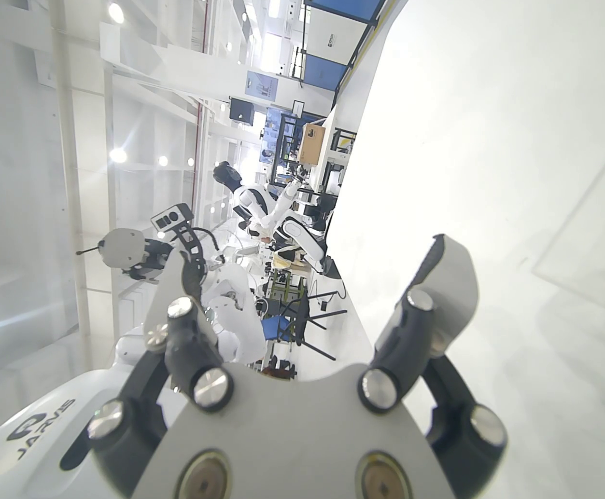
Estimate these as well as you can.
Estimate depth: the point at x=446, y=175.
~22.5 cm
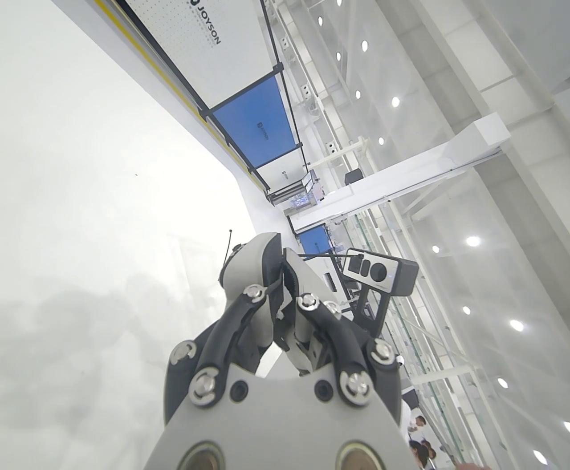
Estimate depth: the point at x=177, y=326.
~25.3 cm
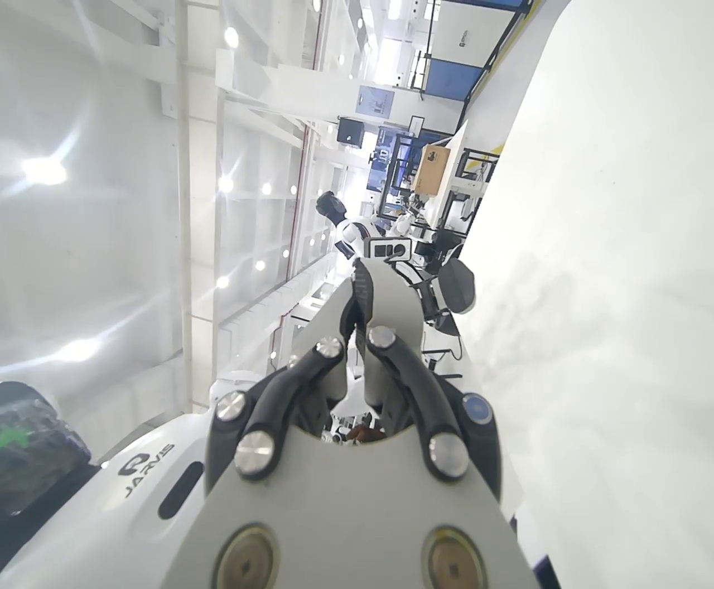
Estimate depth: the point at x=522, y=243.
~35.7 cm
